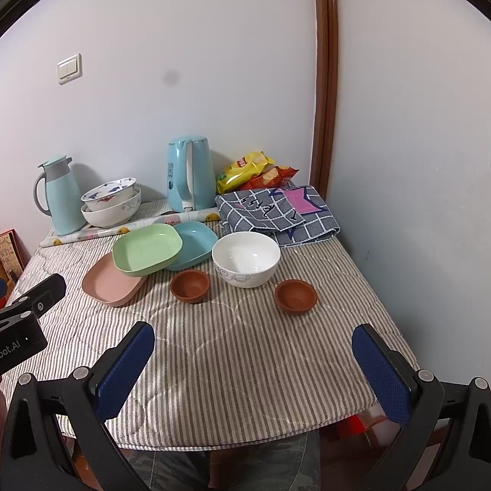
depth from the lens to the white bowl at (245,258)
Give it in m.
0.454 metres
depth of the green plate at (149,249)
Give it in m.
0.453 metres
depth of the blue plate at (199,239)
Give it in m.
0.522 metres
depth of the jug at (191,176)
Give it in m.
0.555 metres
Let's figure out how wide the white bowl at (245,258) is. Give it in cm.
11.6 centimetres
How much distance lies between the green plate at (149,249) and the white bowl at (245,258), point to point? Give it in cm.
20.4 centimetres
